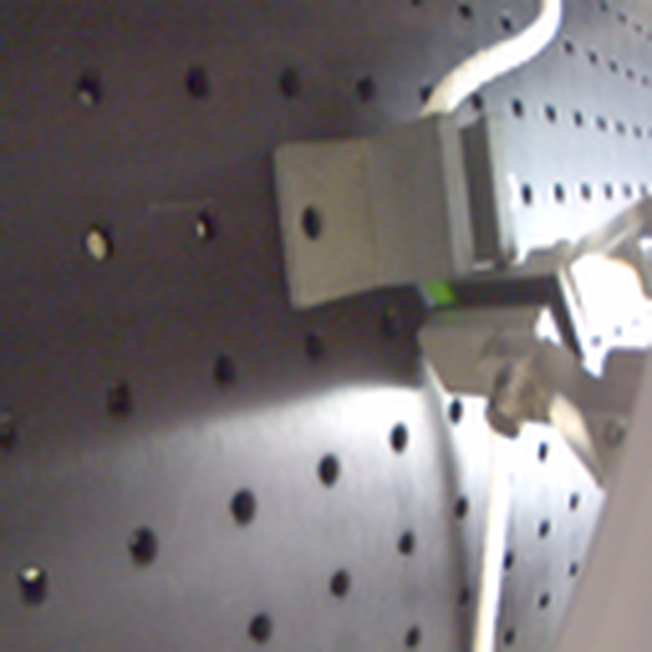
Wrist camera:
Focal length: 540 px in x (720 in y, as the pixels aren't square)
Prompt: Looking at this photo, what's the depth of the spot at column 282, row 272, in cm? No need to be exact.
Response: 13

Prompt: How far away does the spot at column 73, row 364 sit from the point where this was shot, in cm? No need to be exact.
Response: 10

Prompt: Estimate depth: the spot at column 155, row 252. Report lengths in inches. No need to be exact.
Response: 4

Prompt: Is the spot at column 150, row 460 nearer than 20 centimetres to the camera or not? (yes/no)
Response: Yes.

